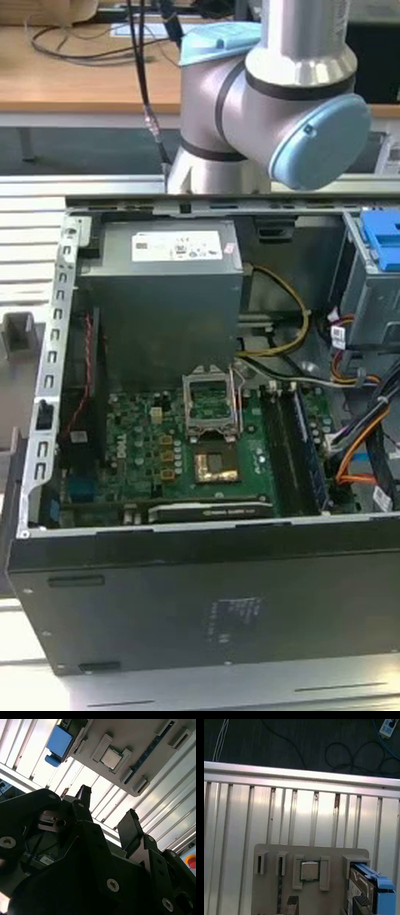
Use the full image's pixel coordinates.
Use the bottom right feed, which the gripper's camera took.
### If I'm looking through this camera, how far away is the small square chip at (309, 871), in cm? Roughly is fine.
35 cm

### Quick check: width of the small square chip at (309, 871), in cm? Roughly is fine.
3 cm

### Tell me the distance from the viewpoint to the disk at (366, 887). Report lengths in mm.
242 mm

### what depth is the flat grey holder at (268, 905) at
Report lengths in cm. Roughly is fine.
36 cm

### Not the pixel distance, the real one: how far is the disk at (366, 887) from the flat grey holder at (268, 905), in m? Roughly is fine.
0.20 m

